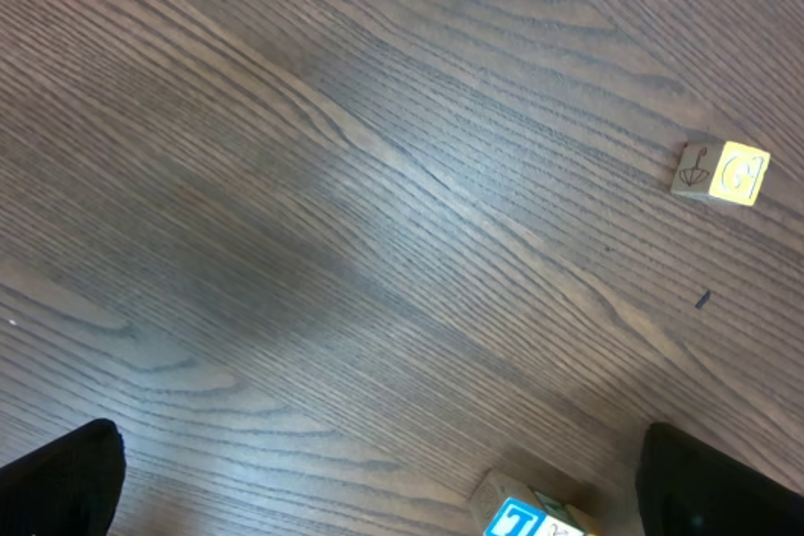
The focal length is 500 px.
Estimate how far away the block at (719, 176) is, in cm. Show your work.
True size: about 3.4 cm
Edge pixels: (714, 202), (727, 141)
Apparent size = sqrt((727 - 714)^2 + (202 - 141)^2) = 62 px
Depth = focal length * true size / apparent size = 500 * 3.4 / 62 = 27.4 cm
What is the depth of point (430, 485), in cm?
31.9
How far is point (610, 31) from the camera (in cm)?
27.8
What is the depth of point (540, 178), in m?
0.289
